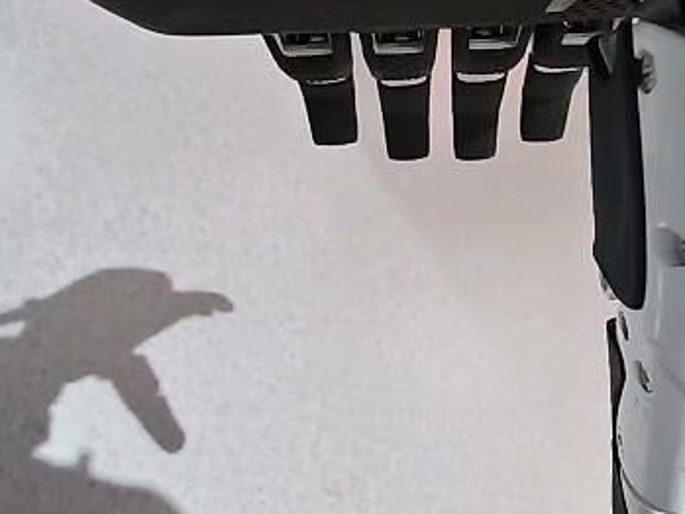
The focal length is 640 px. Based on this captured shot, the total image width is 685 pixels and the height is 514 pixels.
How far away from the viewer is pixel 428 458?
28.26 inches

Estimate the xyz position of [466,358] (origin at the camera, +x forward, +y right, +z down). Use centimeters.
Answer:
(79.2, 15.6, 12.5)

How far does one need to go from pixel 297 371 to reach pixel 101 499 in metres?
0.20

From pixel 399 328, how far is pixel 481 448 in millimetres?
169

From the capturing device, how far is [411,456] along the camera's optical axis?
708 mm

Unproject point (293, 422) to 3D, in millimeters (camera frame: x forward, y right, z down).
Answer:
(663, -45, 162)

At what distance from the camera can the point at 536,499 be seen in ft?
2.47

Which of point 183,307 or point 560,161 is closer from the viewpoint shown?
point 183,307

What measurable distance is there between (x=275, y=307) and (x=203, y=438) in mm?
146

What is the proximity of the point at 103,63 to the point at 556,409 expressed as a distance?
26.69 inches

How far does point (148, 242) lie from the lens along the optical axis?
0.65 meters

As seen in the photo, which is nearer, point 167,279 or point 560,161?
point 167,279

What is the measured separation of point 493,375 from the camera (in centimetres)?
79.9

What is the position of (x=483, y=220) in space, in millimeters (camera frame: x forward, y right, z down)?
(885, 202, -52)

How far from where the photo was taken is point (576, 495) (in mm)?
777

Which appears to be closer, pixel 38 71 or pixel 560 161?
pixel 38 71

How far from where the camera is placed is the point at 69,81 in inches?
26.50

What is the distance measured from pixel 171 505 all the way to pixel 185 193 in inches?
11.61

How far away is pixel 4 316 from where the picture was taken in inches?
22.94

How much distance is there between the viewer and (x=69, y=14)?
69.9 cm

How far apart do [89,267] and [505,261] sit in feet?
1.72
